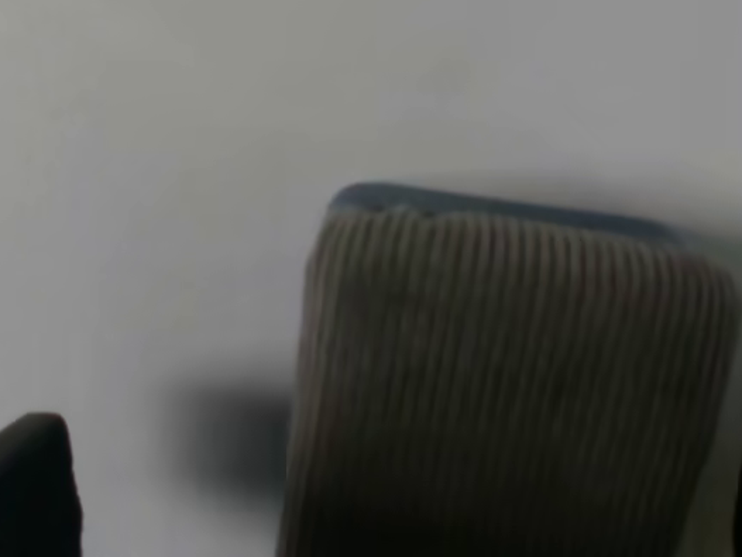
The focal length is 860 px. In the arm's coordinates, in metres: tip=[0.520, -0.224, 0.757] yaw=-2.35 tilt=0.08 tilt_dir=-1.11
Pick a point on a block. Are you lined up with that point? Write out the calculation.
Block: at (511, 374)
Spot straight below the gripper: (397, 433)
Error right in the picture ≈ 0.014 m
Error up in the picture ≈ 0.013 m
Picture right, in the arm's axes = (cos(yaw), sin(yaw)) = (cos(-2.35), sin(-2.35)) = (-0.703, -0.711)
Picture up, in the arm's axes = (-sin(yaw), cos(yaw)) = (0.711, -0.703)
Move = error right * picture right + error up * picture up = 0.014 * (-0.703, -0.711) + 0.013 * (0.711, -0.703) = (-0.001, -0.019) m
Target = tip + move = (0.520, -0.224) + (-0.001, -0.019) = (0.519, -0.243) m
Length of the move = sqrt((-0.001)^2 + (-0.019)^2) = 0.019 m
Lined up (within 0.02 m)? 0.019 < 0.02, so yes
